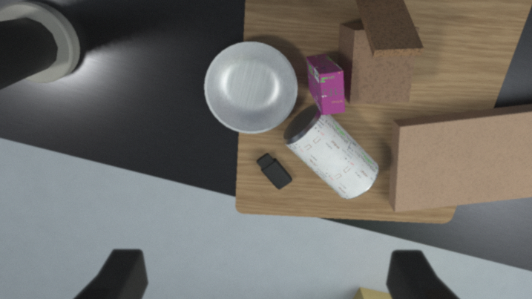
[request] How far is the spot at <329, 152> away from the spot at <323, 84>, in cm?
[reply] 10 centimeters.
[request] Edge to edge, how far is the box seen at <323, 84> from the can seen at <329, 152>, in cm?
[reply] 1 centimeter.
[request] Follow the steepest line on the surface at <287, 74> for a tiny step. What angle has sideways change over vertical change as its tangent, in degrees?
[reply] 38°.
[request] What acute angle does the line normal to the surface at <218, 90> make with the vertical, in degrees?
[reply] 42°.
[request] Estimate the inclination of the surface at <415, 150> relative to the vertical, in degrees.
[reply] 90°.
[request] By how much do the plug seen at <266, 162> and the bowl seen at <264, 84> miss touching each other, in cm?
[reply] 4 centimeters.
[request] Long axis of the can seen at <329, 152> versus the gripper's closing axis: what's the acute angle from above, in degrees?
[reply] 45°.
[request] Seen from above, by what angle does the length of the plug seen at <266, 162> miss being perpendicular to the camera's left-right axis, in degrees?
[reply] 34°.
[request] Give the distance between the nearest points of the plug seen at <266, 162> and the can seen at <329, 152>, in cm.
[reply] 4 centimeters.
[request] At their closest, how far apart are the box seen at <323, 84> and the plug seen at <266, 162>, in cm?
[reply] 10 centimeters.
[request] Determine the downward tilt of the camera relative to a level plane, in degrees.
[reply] 66°.
